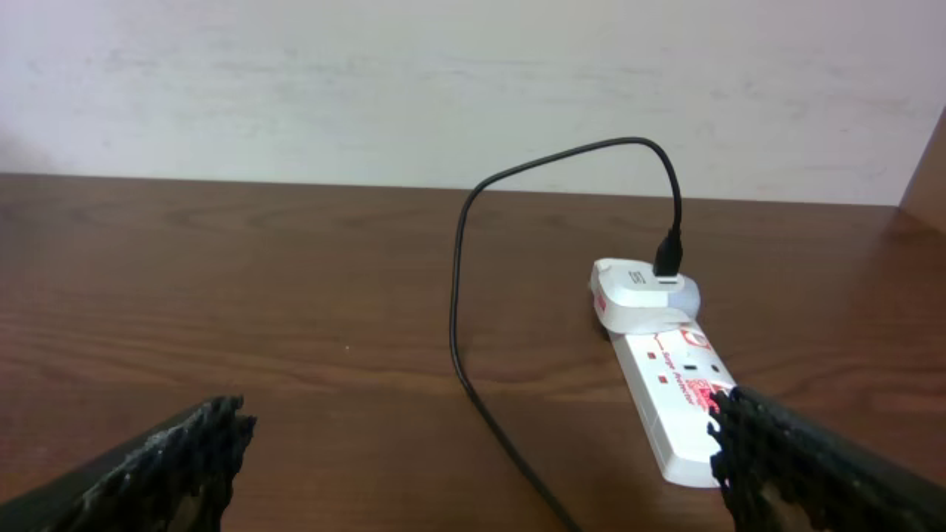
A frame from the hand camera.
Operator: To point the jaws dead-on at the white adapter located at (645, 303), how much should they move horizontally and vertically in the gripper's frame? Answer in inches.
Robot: 4.8 in right, 3.7 in down.
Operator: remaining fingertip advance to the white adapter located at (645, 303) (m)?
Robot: 0.221 m.
